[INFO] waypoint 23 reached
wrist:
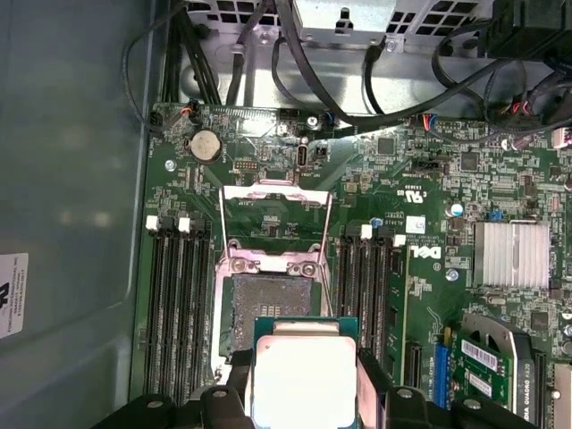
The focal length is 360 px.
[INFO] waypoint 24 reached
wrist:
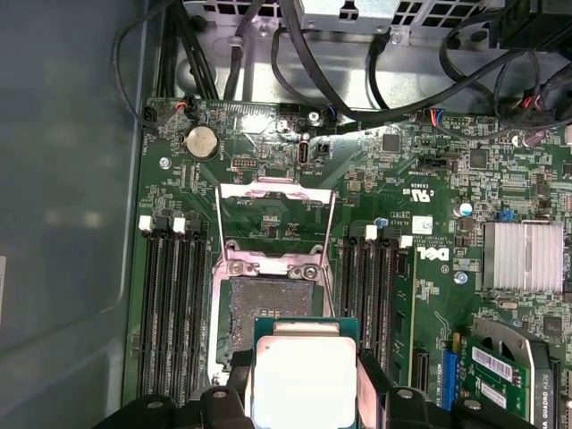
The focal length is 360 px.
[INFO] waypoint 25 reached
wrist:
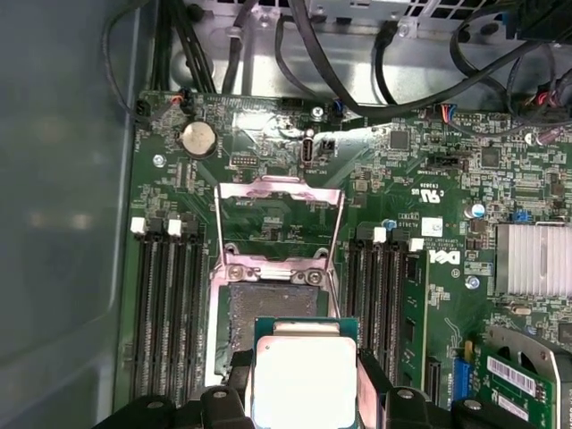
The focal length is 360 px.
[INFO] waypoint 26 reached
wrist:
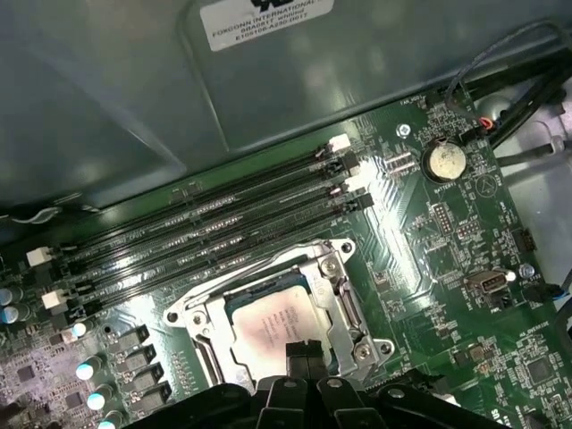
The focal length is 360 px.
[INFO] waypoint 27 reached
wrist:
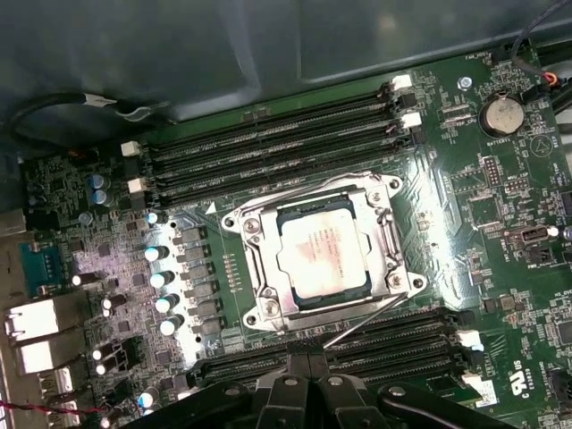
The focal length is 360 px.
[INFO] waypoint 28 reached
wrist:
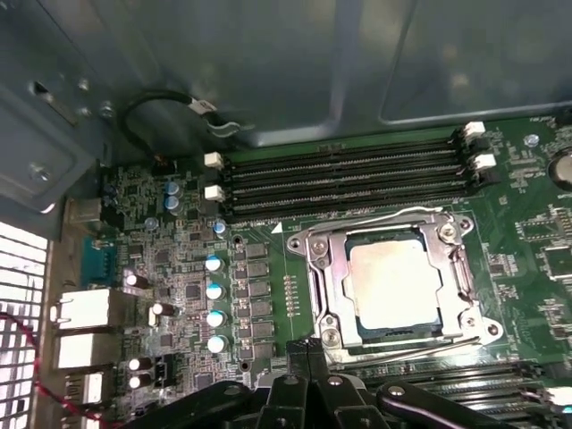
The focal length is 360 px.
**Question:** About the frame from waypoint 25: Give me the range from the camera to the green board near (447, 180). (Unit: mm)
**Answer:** 219 mm

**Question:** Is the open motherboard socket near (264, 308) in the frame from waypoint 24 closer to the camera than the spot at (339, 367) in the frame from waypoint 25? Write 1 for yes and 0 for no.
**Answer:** 0

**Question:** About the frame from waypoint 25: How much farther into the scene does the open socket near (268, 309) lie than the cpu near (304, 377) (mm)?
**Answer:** 62 mm

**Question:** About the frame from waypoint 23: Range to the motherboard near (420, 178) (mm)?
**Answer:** 242 mm

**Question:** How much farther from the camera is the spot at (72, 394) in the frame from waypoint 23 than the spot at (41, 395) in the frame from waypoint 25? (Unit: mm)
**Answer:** 28 mm

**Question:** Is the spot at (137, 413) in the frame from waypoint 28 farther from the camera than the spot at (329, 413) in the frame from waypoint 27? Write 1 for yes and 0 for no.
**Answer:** 1

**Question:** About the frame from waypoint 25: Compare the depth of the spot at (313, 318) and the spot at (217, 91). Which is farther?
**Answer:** the spot at (217, 91)

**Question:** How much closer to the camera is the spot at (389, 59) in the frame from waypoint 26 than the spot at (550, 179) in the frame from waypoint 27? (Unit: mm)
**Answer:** 64 mm

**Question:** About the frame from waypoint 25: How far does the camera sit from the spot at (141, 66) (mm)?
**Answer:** 221 mm

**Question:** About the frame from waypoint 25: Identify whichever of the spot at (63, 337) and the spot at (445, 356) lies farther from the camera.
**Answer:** the spot at (445, 356)

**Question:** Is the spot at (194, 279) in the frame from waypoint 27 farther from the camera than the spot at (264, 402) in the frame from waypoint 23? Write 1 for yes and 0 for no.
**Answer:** 1

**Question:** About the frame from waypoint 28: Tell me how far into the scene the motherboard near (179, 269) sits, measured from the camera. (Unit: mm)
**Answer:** 197 mm

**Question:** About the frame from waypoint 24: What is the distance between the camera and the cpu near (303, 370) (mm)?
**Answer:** 147 mm

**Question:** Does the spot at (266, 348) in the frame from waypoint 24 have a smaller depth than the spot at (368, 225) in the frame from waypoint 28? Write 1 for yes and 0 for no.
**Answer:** 1

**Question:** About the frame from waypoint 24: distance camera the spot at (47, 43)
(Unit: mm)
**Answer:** 134 mm

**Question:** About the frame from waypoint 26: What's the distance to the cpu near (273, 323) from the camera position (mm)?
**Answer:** 172 mm

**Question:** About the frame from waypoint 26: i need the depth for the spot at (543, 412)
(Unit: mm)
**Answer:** 187 mm

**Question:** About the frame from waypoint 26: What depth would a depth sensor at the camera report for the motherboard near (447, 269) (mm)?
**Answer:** 187 mm

